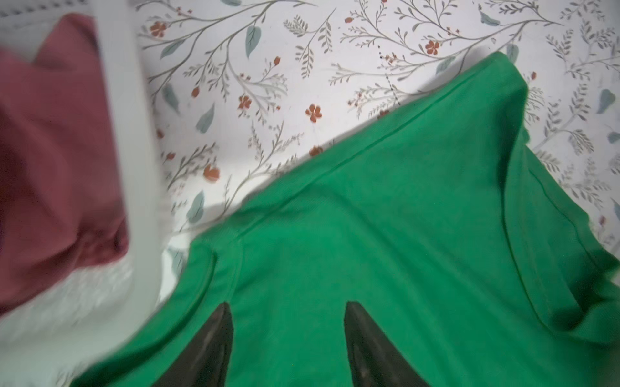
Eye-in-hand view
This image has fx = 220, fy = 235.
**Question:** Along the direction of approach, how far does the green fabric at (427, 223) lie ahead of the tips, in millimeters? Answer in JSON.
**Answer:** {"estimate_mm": 111}

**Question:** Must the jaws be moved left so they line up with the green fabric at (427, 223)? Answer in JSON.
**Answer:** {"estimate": false}

